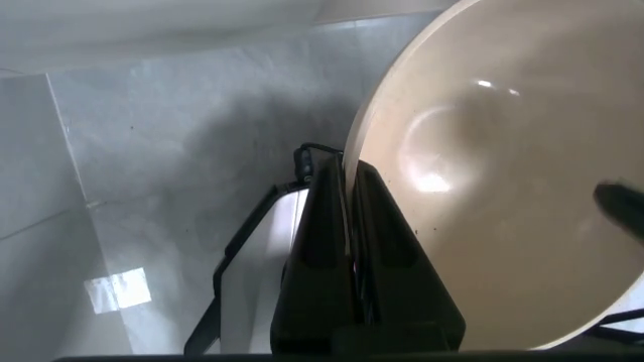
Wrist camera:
At what distance from the camera does the surface at x=72, y=90 appear? A rough figure will do. Write numbers in words. Fifty-eight centimetres
What distance is the surface at x=34, y=219 from the camera at? A rough figure will do. Write numbers in words. Forty-eight centimetres
camera to the surface at x=382, y=59 distance pls
A rough figure will do. Write numbers in words. Sixty-seven centimetres
How far would I have to move to get from the surface at x=185, y=111 to the surface at x=232, y=91 in a straight line? A rough figure will do. Write numbers in words. Nine centimetres
So how far away from us is the surface at x=200, y=87 in this picture? A rough figure will do. Write numbers in words. Sixty-one centimetres
